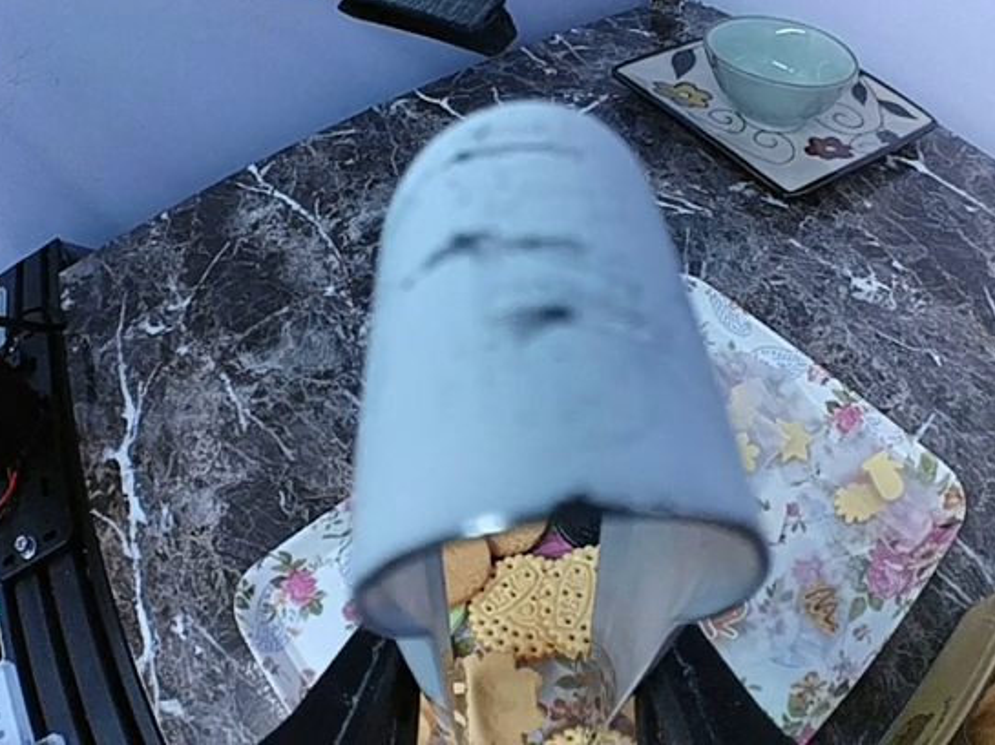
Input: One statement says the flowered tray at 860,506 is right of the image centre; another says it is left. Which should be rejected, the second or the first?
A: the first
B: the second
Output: B
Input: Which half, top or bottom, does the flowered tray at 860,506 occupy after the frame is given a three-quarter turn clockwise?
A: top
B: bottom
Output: A
